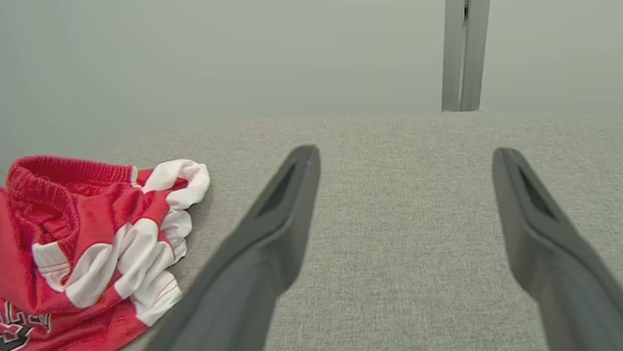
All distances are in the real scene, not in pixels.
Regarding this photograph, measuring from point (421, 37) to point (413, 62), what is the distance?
0.169 ft

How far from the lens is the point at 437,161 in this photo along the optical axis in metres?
0.40

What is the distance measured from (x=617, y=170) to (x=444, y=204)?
17.0 centimetres

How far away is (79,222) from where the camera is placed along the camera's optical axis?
29.6 centimetres

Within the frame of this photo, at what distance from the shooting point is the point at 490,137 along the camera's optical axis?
1.418 feet

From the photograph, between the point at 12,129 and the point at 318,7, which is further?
the point at 12,129

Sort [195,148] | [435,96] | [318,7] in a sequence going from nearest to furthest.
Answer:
[195,148] < [318,7] < [435,96]

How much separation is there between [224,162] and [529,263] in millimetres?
393

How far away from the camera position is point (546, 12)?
2.322 ft

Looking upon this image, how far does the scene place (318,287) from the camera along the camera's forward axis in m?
0.29

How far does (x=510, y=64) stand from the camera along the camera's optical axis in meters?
0.77

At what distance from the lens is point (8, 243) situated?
301 mm

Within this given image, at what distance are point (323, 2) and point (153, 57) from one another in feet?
1.10

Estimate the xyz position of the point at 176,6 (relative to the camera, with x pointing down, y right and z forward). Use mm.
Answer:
(-298, -235, 790)

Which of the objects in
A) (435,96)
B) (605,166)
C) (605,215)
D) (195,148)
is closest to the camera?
(605,215)

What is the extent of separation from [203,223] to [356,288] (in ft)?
0.47

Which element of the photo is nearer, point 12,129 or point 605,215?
point 605,215

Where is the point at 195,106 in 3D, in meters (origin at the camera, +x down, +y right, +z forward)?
(-0.137, -0.222, 0.892)

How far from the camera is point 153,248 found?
299 millimetres

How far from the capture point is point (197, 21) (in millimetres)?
801

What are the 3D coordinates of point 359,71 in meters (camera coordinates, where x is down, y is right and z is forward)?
(-0.198, 0.090, 0.813)

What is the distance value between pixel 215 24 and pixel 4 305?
0.62 m
